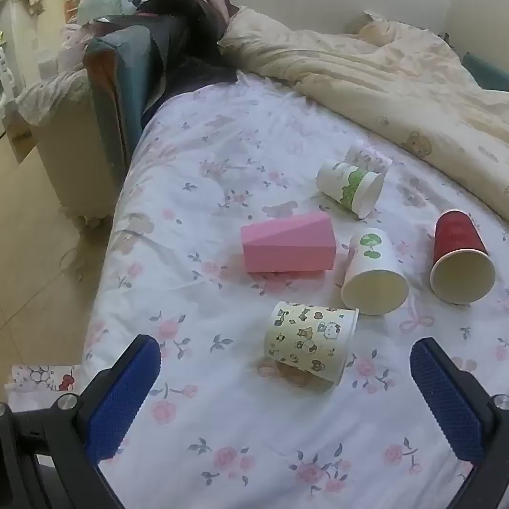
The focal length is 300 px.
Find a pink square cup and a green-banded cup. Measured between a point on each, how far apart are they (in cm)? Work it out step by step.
Pink square cup: pixel (289, 245), depth ≈ 29.7 cm
Green-banded cup: pixel (351, 188), depth ≈ 38.2 cm
Offset in the image plane ≈ 11.7 cm
Depth offset = 38.2 − 29.7 = 8.5 cm
Total distance = √(offset in the image plane² + depth offset²) = √(11.7² + 8.5²) = 14.5 cm
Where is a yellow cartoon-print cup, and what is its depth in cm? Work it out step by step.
Pixel: (310, 346)
Edge pixels: (267, 327), (350, 349)
Span in the image = √((350 − 267)² + (349 − 327)²) = 86 px
Real span ≈ 6.9 cm
Depth = focal length × real span / span in the image = 300 × 6.9 / 86 = 24.1 cm
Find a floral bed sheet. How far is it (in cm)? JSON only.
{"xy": [235, 474], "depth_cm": 18.2}
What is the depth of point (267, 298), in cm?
30.8
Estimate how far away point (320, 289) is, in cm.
32.2
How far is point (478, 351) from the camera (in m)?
0.285
